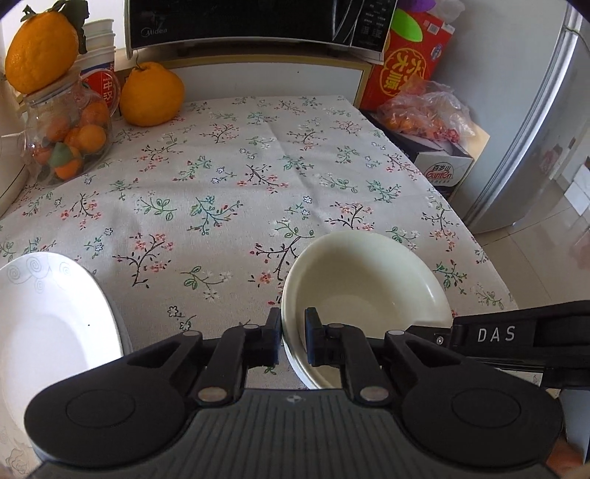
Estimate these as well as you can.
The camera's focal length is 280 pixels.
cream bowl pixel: <364, 287>
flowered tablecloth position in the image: <229, 192>
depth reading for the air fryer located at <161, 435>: not in this picture
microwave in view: yes
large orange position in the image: <151, 94>
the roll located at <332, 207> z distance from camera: roll not visible
